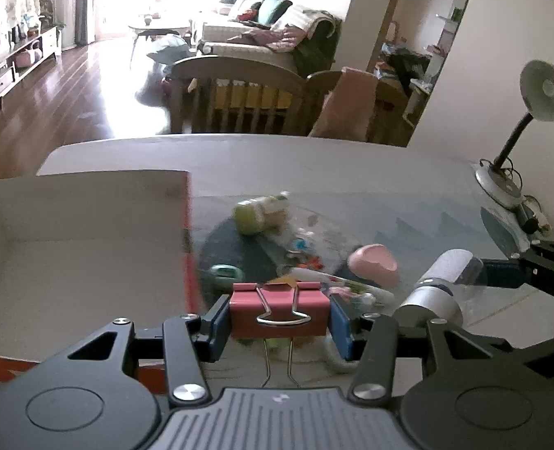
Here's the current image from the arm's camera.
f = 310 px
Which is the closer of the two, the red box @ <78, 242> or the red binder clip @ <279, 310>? red binder clip
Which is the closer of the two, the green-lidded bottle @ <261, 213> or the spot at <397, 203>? green-lidded bottle @ <261, 213>
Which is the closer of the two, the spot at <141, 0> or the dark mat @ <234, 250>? dark mat @ <234, 250>
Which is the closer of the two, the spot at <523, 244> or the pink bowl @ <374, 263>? pink bowl @ <374, 263>
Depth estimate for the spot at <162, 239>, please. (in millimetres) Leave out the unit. 383
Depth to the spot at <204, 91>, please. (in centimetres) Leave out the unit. 184.6
